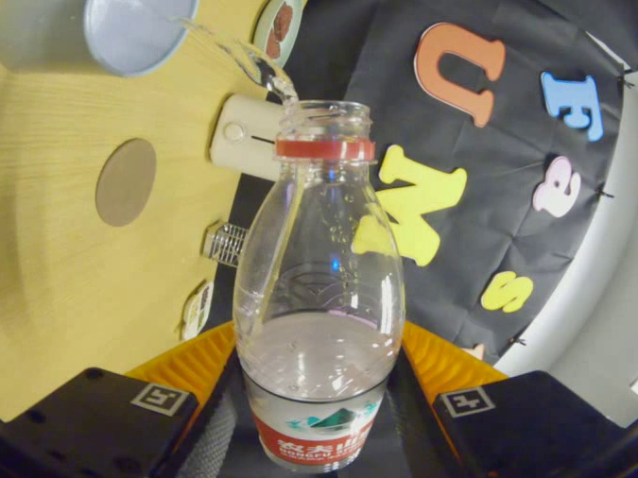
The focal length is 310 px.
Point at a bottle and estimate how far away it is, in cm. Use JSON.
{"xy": [319, 291], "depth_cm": 8.4}
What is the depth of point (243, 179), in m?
0.778
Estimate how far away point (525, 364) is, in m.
1.295
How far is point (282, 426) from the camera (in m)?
0.090
